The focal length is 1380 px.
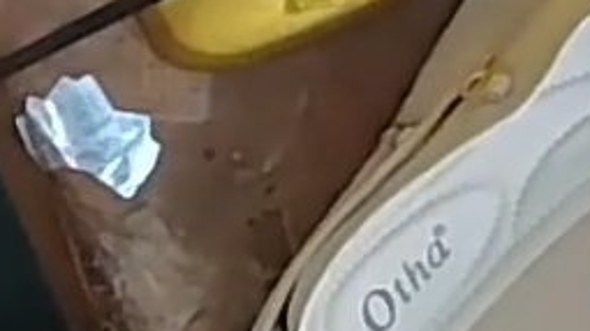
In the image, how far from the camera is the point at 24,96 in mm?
435

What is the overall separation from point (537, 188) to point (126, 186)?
130 millimetres

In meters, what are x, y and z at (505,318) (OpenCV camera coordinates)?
(0.065, 0.047, 0.426)

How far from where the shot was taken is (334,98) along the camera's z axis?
450 mm

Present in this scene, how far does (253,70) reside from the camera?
0.442 meters

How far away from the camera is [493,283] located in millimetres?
431

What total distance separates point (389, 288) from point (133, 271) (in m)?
0.084

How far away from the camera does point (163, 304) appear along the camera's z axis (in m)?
0.444

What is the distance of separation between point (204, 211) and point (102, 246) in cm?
3.5

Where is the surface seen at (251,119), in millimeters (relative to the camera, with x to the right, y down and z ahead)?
(-14, -15, 446)

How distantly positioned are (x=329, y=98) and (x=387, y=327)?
7.8cm

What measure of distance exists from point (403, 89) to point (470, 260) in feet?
0.203

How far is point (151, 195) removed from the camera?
0.442m

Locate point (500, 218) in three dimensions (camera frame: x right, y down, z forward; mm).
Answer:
(64, 16, 427)

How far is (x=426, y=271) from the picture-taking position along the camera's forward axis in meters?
0.424

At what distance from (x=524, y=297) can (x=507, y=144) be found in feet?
0.157

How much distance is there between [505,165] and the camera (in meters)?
0.423

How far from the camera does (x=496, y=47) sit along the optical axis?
41.3cm
